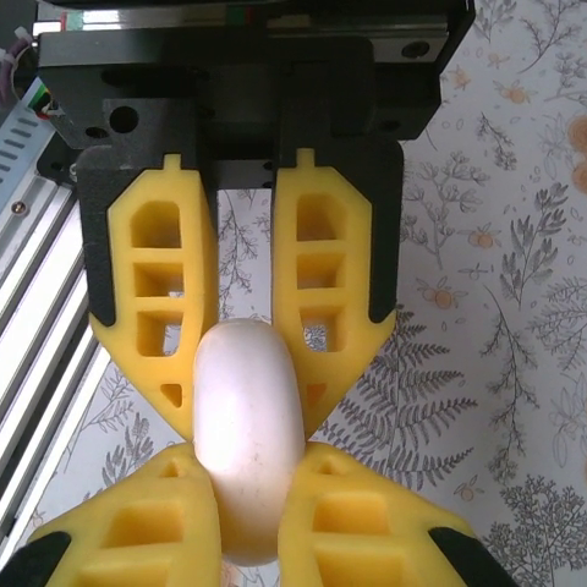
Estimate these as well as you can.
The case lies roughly 2cm from the fingertips.
